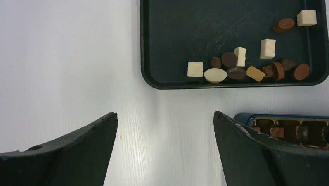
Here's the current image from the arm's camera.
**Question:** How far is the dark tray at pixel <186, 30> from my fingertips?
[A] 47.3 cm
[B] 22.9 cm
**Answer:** B

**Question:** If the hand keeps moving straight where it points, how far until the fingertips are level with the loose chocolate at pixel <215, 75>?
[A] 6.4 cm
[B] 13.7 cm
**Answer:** B

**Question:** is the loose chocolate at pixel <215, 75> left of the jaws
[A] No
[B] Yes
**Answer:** A

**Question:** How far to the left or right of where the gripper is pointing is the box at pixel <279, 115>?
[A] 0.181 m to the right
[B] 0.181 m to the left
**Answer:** A

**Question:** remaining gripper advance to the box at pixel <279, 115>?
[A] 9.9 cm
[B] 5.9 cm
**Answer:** B

